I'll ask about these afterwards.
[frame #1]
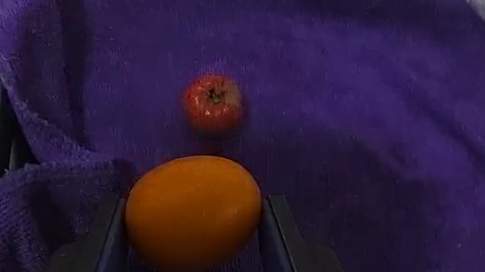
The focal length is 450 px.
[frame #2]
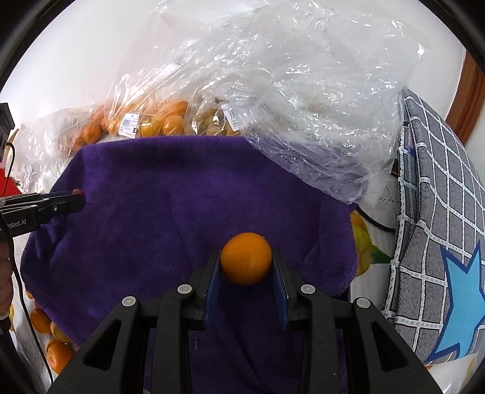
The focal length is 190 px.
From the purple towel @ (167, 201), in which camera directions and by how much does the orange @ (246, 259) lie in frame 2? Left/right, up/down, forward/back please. Right by 7.5 centimeters, down by 3.3 centimeters and back by 6.7 centimeters
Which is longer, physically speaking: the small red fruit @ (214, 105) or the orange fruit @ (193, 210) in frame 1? The orange fruit
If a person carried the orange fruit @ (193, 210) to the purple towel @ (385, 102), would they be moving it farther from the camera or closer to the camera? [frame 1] Farther
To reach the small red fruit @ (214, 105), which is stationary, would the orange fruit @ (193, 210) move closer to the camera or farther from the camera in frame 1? Farther
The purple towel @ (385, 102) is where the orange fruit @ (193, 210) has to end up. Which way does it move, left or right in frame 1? Right
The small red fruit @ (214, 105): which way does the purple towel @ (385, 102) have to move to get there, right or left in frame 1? Left
